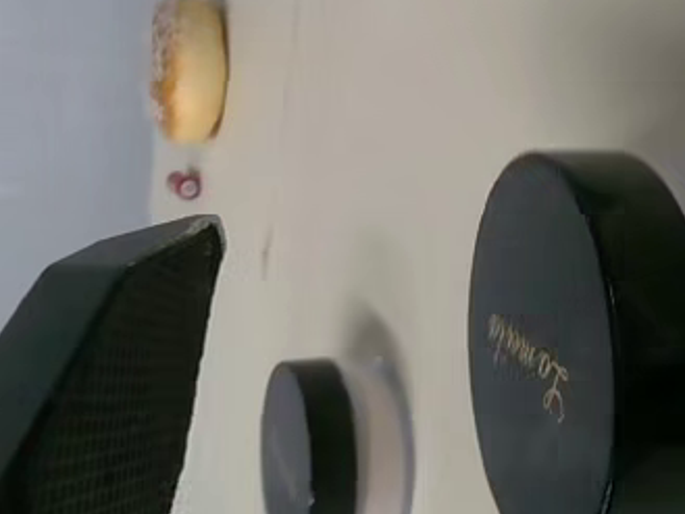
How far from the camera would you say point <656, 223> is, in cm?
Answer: Point <656, 223> is at a depth of 8.6 cm.
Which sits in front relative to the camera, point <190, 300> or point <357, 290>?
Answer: Depth-wise, of point <190, 300> and point <357, 290>, the nearer is point <190, 300>.
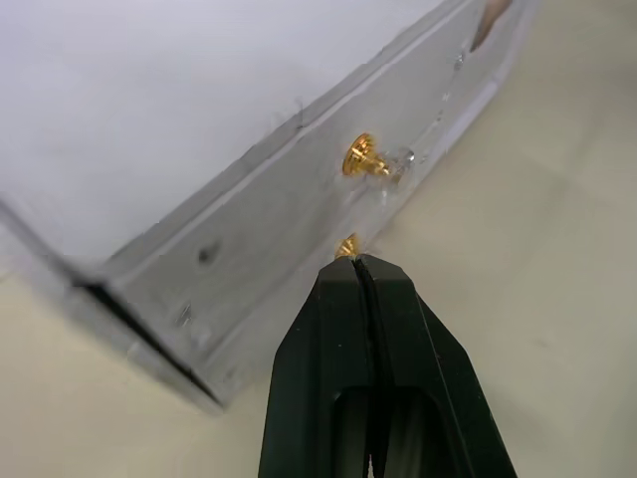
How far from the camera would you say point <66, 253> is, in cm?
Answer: Point <66, 253> is at a depth of 6.8 cm.
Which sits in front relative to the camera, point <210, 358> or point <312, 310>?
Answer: Depth-wise, of point <210, 358> and point <312, 310>, the nearer is point <312, 310>.
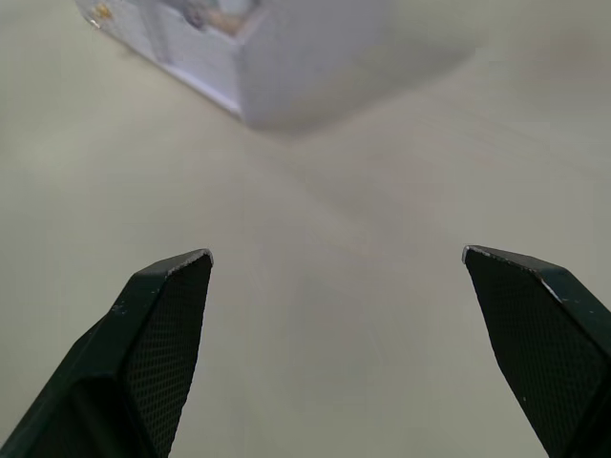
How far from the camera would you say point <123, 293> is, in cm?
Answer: Point <123, 293> is at a depth of 6.7 cm.
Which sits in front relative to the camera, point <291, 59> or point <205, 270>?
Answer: Depth-wise, of point <291, 59> and point <205, 270>, the nearer is point <205, 270>.
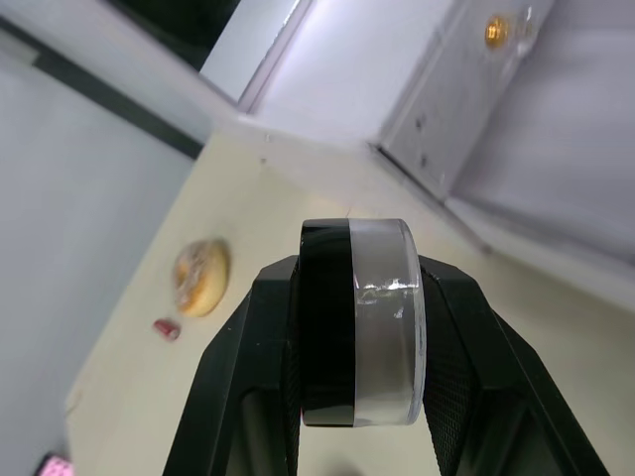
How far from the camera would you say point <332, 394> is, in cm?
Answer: Point <332, 394> is at a depth of 7.2 cm.
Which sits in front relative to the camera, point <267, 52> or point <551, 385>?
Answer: Depth-wise, of point <267, 52> and point <551, 385>, the nearer is point <551, 385>.
